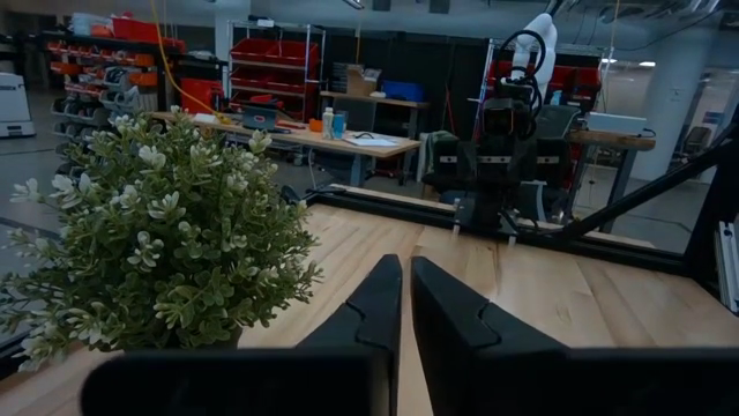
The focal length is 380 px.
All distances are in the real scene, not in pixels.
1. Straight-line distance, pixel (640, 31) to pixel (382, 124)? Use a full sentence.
From pixel (640, 31) to pixel (382, 124) it is 311.2 cm.
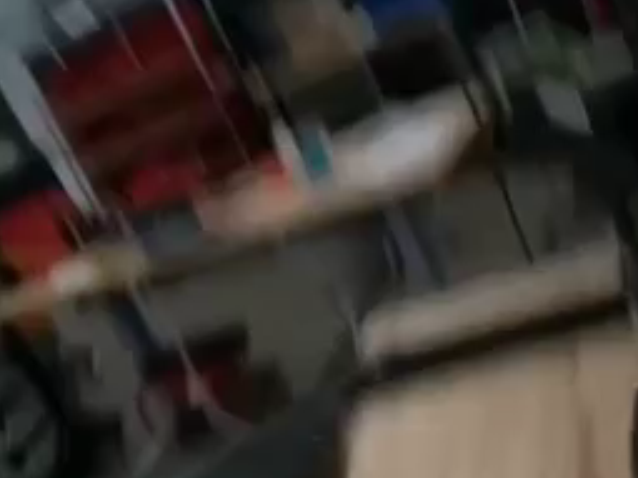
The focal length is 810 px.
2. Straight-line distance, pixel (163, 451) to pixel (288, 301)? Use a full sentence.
From pixel (163, 451) to pixel (288, 301) it is 111.0 cm.
